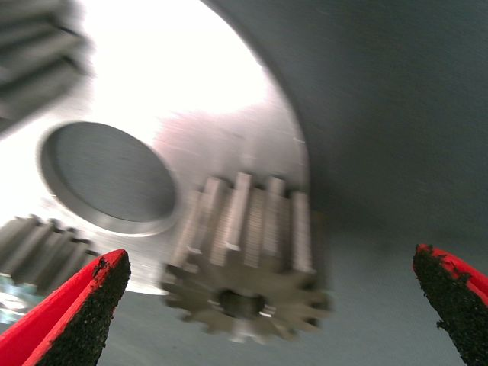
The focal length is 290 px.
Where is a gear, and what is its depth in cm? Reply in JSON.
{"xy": [239, 274], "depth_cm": 7.6}
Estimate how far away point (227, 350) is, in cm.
18.8
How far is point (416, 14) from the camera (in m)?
0.068
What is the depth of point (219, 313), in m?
0.089
